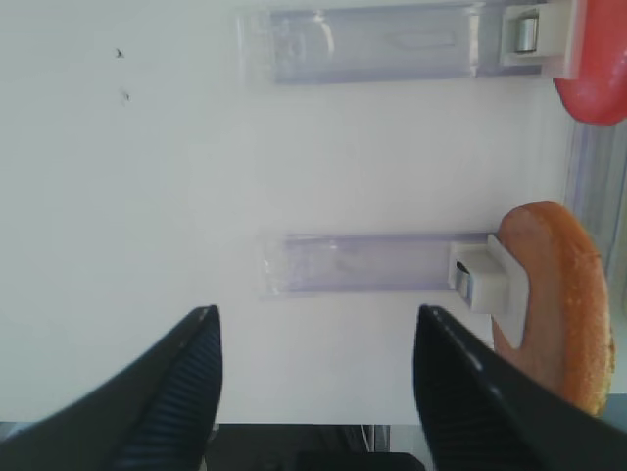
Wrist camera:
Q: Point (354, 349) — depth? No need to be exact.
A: I'd estimate 29cm.
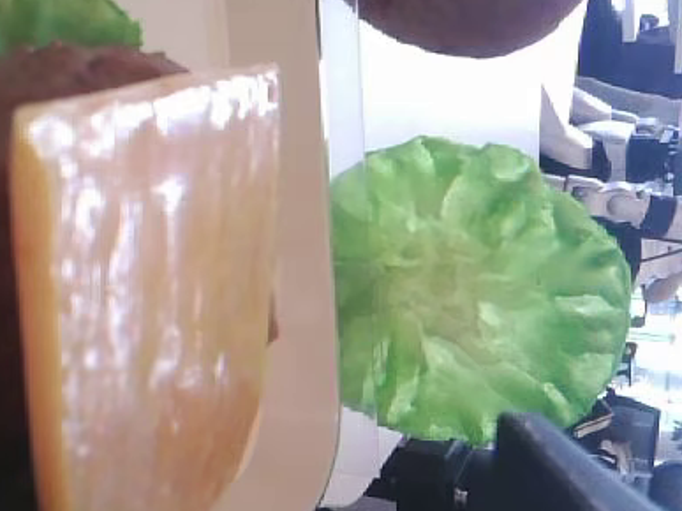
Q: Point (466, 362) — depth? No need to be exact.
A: I'd estimate 32cm.
